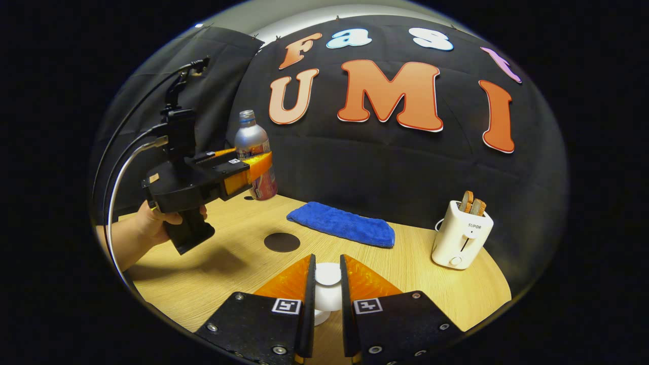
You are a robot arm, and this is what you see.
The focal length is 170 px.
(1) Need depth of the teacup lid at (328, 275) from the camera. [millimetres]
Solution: Around 114 millimeters
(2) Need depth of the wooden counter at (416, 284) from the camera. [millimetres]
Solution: Around 239 millimeters
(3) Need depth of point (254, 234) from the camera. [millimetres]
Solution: Around 391 millimeters
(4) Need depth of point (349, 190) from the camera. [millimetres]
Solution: Around 581 millimeters
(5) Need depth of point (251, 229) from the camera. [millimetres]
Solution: Around 409 millimeters
